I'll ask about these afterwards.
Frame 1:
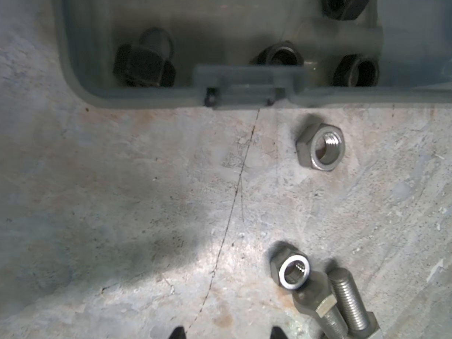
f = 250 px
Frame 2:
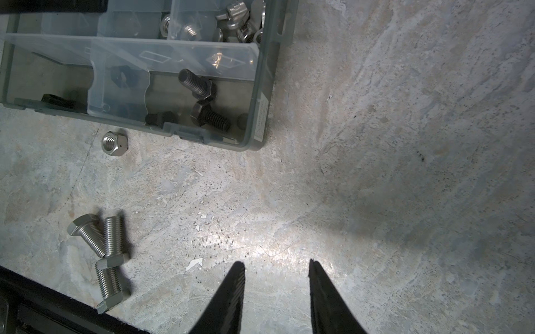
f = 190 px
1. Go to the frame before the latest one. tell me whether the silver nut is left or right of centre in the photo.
Right
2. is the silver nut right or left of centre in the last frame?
Left
